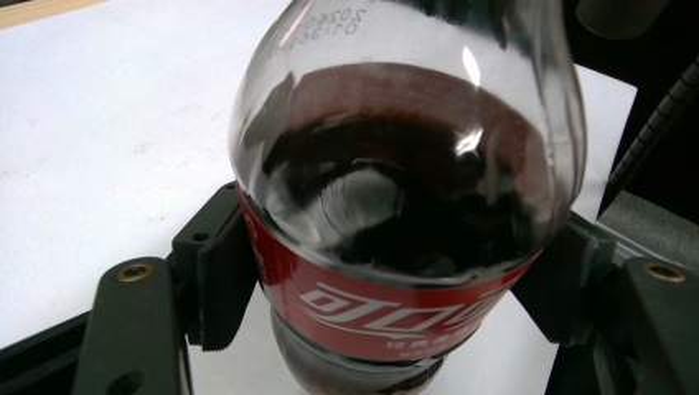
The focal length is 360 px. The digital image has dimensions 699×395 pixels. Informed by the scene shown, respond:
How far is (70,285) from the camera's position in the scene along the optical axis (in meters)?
0.176

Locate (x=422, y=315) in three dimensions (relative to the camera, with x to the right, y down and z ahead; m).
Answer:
(0.014, 0.022, 0.065)

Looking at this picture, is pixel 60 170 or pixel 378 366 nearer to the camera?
pixel 378 366

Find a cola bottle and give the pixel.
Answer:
[404,204]

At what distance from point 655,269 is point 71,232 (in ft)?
0.808

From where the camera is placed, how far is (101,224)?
0.656 feet

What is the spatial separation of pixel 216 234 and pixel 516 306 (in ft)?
0.584

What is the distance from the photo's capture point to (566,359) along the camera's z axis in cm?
17.7

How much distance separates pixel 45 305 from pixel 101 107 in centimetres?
15.7

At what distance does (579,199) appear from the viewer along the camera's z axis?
0.254 metres

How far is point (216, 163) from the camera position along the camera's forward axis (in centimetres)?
24.1

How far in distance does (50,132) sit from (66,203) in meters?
0.071

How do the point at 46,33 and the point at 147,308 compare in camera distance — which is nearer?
the point at 147,308

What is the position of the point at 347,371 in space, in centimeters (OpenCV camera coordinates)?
(0.0, 4.2, 8.5)

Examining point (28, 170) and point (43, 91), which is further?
point (43, 91)

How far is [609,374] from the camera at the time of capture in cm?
6.6

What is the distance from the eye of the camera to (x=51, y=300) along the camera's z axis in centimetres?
17.0

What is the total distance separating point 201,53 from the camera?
32.8cm
